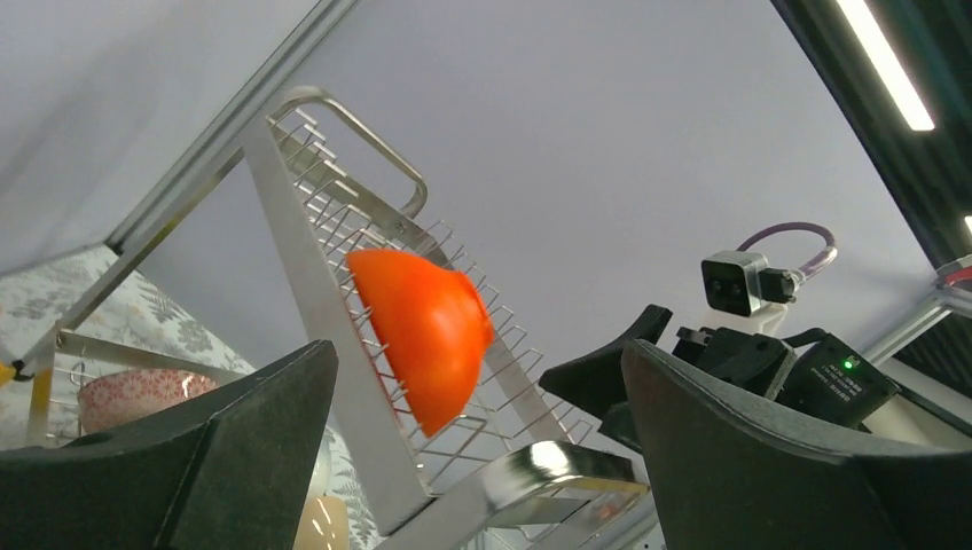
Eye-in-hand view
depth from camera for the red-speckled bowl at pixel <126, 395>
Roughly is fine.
42 centimeters
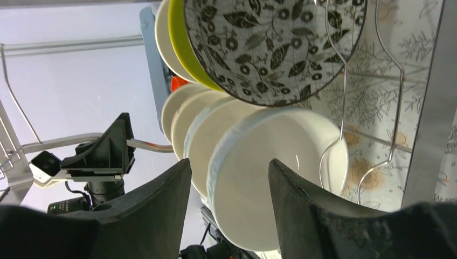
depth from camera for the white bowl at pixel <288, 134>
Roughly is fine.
18 centimeters
